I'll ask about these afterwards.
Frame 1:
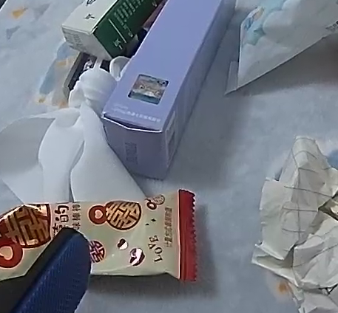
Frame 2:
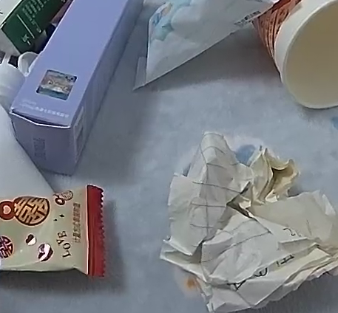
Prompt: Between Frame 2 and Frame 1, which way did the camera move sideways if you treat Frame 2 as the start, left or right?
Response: left

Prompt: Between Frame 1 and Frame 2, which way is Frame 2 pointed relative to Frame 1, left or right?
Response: right

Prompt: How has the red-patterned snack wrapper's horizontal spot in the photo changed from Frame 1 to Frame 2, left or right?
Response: left

